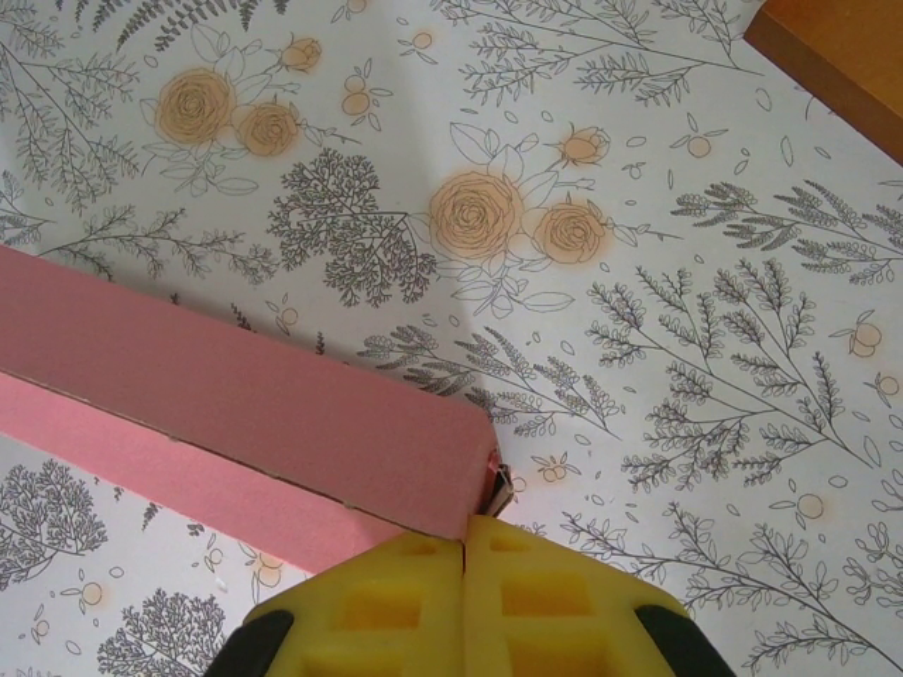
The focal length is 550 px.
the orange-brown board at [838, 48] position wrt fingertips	15 centimeters right; 8 centimeters up; 17 centimeters forward
